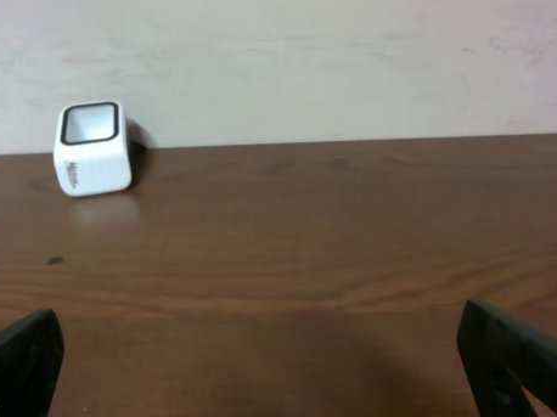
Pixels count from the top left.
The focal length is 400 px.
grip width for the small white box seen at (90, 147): 8.6 cm
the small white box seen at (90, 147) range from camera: 46.8 cm
